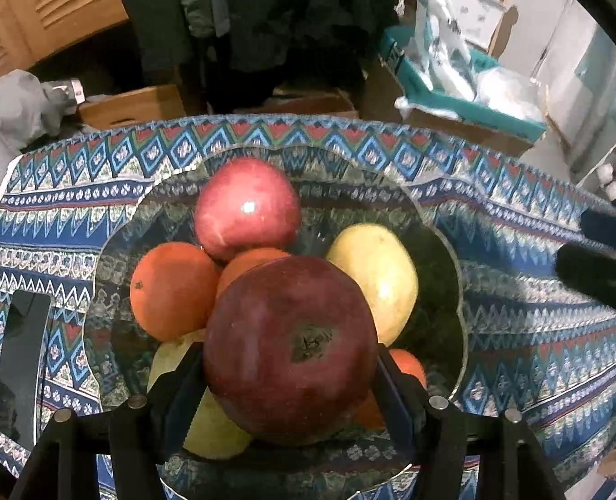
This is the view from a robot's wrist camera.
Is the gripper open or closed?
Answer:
Closed around a fruit
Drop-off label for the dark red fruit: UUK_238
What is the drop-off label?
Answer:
UUK_238
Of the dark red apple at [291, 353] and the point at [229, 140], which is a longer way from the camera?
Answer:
the point at [229, 140]
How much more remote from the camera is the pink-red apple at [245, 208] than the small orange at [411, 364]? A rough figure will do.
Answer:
2 centimeters
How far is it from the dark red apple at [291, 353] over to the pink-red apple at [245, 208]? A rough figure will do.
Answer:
10 centimeters
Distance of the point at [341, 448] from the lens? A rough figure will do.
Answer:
15 centimeters
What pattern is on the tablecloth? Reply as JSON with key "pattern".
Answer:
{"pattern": "geometric bands with triangles and diamonds"}
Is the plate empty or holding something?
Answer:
Holding fruit
